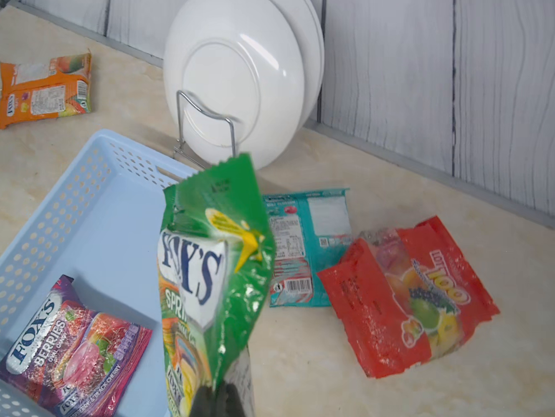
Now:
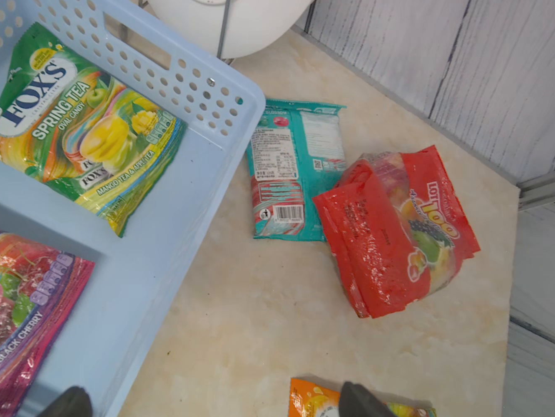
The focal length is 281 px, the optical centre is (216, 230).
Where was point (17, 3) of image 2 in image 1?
[109, 163]
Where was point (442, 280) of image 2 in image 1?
[449, 345]
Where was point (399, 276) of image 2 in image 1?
[394, 342]
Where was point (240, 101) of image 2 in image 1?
hidden
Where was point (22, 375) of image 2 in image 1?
[108, 407]
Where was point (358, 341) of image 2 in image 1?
[371, 398]
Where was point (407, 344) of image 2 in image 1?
[426, 405]
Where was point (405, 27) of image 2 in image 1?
[399, 113]
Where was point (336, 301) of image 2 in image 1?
[348, 361]
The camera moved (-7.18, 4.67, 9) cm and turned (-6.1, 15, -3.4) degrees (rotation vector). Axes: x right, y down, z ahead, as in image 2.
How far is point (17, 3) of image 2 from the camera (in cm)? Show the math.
In image 1: (109, 163)
Lens distortion: small, but non-square pixels can throw off triangulation
Estimated depth ~ 25.5 cm
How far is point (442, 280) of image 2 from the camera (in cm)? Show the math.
In image 1: (449, 345)
Lens distortion: small, but non-square pixels can throw off triangulation
Estimated depth ~ 28.4 cm
